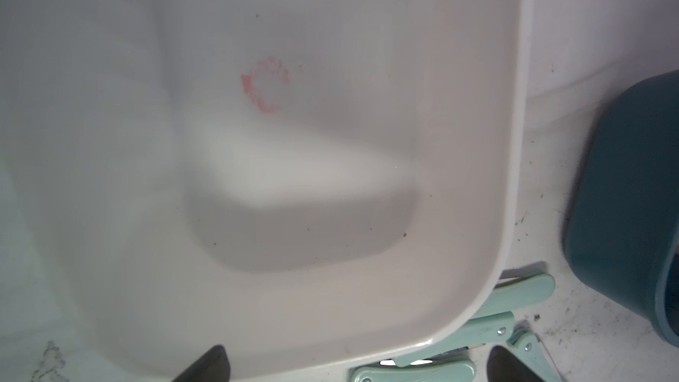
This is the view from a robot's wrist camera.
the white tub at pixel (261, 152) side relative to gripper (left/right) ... left
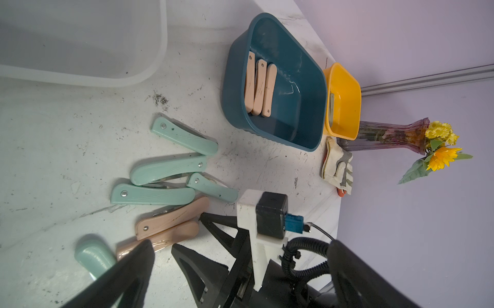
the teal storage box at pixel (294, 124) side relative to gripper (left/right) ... right
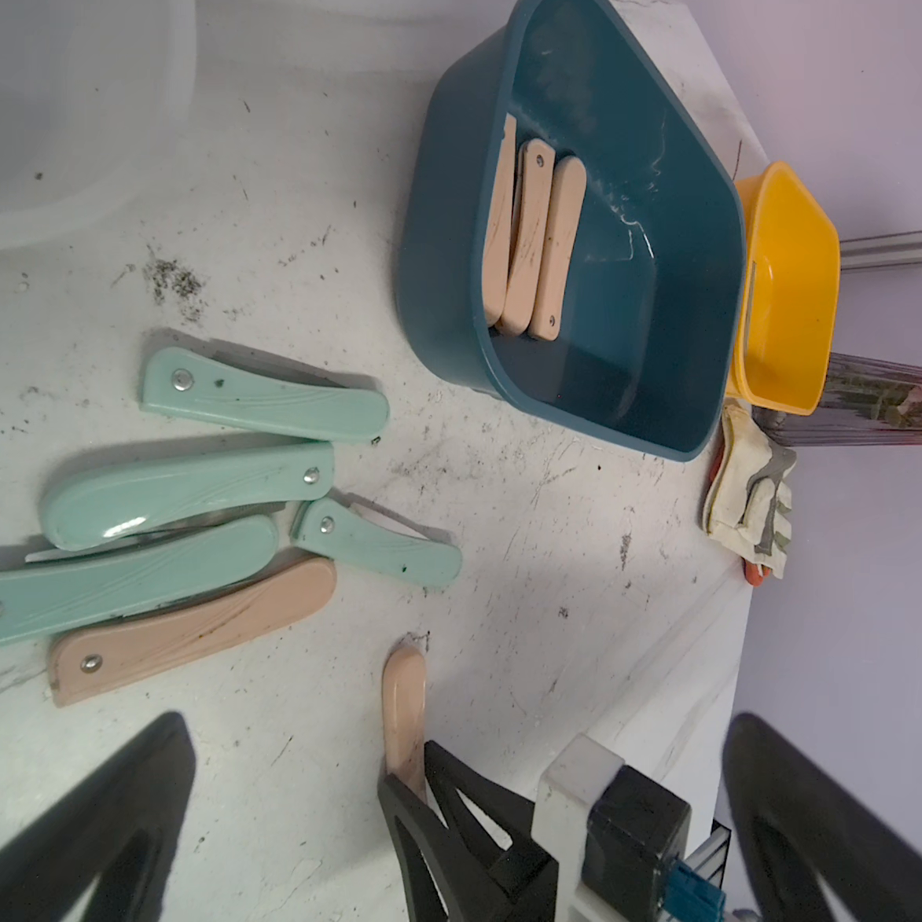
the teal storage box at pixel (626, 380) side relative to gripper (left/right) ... right
